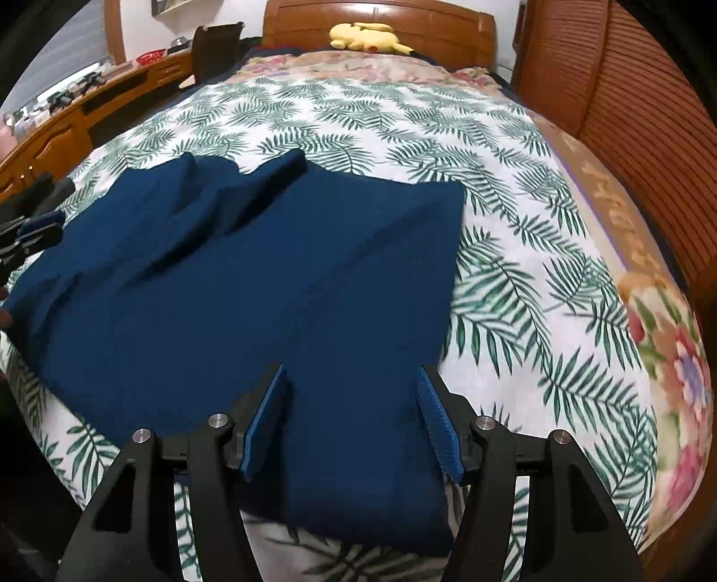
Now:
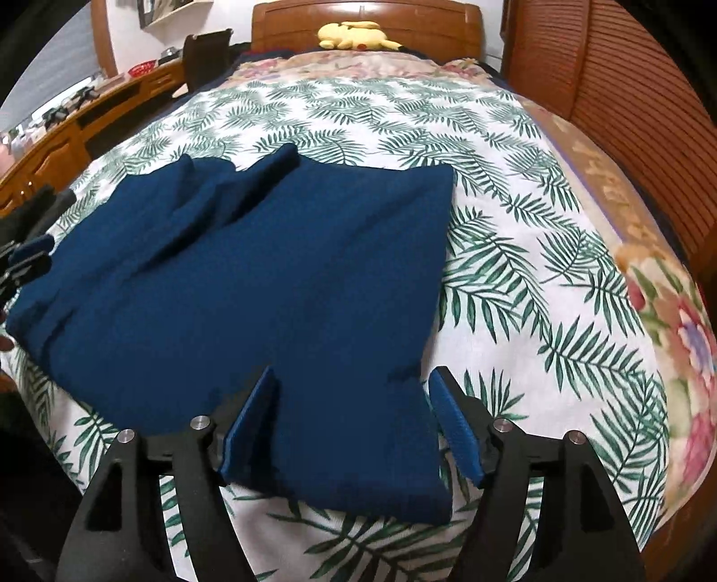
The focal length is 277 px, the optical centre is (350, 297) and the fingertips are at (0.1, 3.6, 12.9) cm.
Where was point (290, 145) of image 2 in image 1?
[297, 150]
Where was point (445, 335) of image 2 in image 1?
[449, 366]
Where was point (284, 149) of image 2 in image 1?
[292, 154]
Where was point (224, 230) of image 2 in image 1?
[228, 237]
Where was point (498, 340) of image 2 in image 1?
[501, 374]
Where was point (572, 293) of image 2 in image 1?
[574, 322]
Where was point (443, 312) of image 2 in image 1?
[447, 340]
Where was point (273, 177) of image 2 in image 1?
[279, 182]
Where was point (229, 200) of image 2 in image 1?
[233, 205]
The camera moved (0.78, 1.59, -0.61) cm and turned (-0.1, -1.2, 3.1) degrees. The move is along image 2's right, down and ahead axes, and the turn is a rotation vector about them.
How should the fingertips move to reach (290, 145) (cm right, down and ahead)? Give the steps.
Same point in image 1: (297, 150)
Lens distortion: too large to triangulate
Depth ≈ 26.7 cm
Right of the camera ≈ -6.7 cm
Down from the camera ≈ -16.8 cm
From the fingertips = (right, down, depth) - fingertips = (-6.7, -16.8, 26.7) - (0.1, 3.6, 12.9) = (-6.8, -20.4, 13.8) cm
Between the fingers? no
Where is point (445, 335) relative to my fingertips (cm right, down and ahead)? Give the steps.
Same point in image 1: (449, 366)
Lens distortion: too large to triangulate
Depth ≈ 17.4 cm
Right of the camera ≈ 6.2 cm
Down from the camera ≈ 2.5 cm
From the fingertips = (right, down, depth) - fingertips = (6.2, 2.5, 17.4) - (0.1, 3.6, 12.9) = (6.1, -1.1, 4.5) cm
Between the fingers? no
